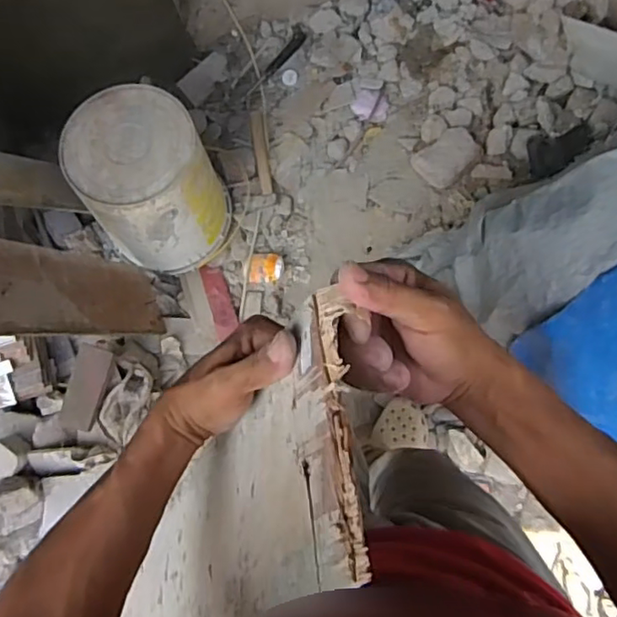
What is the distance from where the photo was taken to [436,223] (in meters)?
1.475

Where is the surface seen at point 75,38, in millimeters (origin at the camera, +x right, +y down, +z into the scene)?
(-569, -660, 1417)

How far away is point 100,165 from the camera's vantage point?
1.195 meters

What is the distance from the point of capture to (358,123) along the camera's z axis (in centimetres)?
156.7

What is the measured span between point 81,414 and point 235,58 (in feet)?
3.386

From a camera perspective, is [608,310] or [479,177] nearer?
[608,310]

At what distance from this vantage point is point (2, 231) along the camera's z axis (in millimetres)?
1454

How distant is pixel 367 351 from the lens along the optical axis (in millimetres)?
365

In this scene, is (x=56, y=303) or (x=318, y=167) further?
(x=318, y=167)

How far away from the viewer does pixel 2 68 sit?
1408 millimetres

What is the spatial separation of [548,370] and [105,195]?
2.937ft

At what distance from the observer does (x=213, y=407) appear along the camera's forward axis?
0.404 meters

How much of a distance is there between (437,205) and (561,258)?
0.495m

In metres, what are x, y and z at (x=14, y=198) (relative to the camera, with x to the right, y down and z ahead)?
(-0.648, -0.243, 1.284)

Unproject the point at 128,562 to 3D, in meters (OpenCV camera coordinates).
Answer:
(-0.124, 0.173, 0.410)

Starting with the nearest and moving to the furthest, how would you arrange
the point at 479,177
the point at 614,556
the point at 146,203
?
the point at 614,556 → the point at 146,203 → the point at 479,177

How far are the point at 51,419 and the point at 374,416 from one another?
750 mm

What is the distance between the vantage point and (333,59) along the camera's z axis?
163.6 cm

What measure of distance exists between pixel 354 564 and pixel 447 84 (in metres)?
1.498

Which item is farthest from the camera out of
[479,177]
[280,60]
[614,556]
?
[280,60]

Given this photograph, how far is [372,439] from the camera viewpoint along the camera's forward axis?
1373mm

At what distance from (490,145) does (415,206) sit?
0.768 feet

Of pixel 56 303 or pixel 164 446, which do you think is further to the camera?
pixel 56 303
